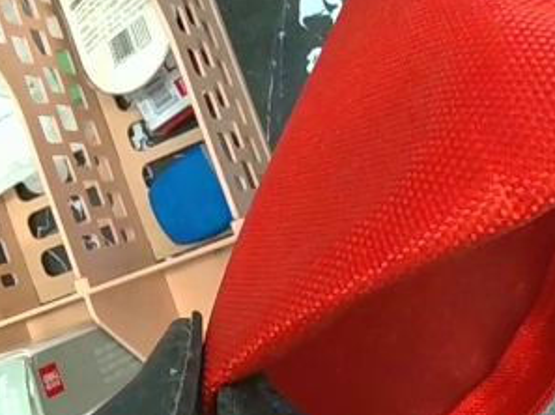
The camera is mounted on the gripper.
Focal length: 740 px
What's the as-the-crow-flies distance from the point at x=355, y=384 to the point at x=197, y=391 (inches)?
approx. 2.0 in
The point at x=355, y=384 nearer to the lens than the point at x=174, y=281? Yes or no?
yes
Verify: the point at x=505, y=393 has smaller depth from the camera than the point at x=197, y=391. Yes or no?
no
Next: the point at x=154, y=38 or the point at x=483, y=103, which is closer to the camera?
the point at x=483, y=103
